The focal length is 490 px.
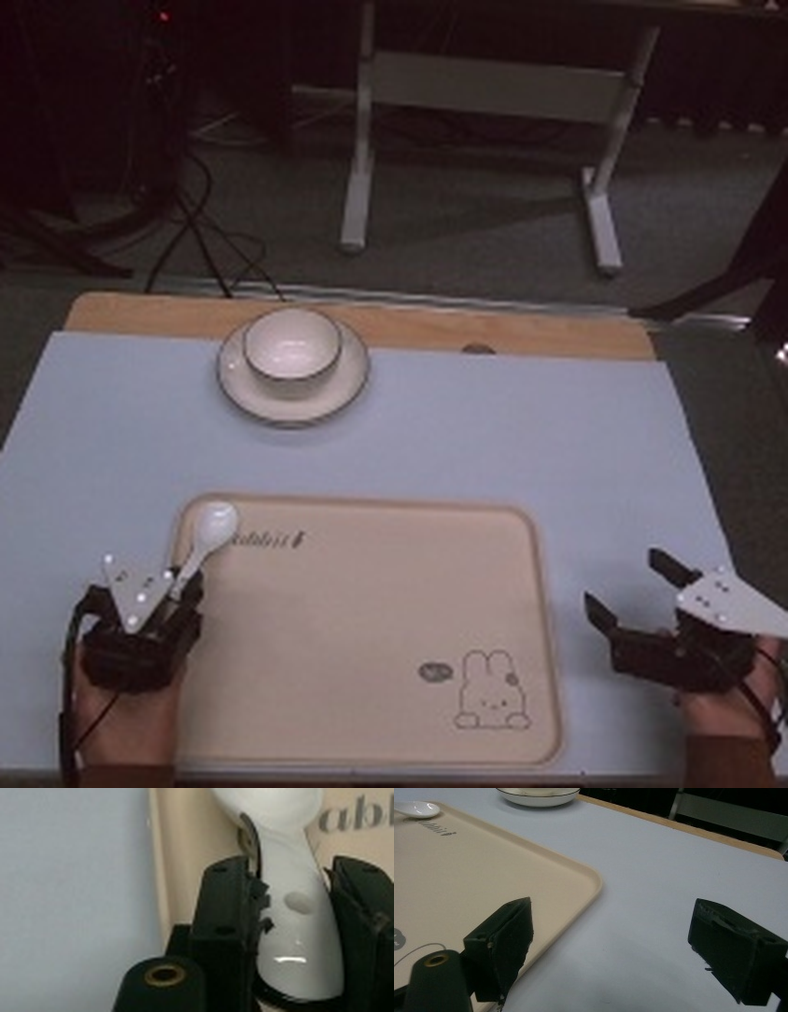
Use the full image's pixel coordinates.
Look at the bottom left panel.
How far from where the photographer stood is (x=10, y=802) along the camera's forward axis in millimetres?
192

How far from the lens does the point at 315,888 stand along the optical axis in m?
0.11

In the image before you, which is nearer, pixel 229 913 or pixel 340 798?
pixel 229 913

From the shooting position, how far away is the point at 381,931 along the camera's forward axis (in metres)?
0.08

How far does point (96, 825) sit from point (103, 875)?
0.078 ft

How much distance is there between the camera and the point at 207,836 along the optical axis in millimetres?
170

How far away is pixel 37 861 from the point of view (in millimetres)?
173

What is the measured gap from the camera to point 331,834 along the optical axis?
0.554 feet

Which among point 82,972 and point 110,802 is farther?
point 110,802

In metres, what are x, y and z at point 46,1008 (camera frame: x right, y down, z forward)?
(-0.041, 0.030, 0.142)

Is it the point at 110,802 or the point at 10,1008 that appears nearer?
the point at 10,1008

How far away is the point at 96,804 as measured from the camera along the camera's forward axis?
18.8 cm

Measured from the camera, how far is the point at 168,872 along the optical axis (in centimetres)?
15.5

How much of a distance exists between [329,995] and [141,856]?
10.0 centimetres

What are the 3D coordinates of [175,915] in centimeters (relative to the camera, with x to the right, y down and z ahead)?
(-0.6, 0.5, 14.7)

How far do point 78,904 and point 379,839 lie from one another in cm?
10.5

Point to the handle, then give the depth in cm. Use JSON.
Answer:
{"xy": [297, 940], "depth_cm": 9.5}

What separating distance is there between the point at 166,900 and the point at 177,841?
3.1 centimetres
